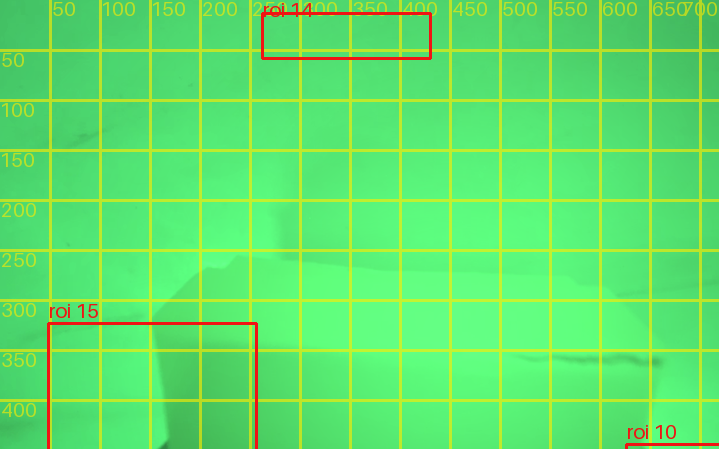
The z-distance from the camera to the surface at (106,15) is 9.9 centimetres.
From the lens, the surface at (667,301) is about 9.8 centimetres away.
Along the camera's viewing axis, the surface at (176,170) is 10.7 centimetres out.
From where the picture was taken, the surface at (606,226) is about 9.5 centimetres away.
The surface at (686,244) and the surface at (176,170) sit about 13.4 centimetres from each other.
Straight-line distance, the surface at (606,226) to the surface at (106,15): 13.3 centimetres.
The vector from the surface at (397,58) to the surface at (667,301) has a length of 9.2 centimetres.
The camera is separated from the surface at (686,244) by 9.3 centimetres.
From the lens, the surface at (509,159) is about 9.4 centimetres away.
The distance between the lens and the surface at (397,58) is 9.1 centimetres.
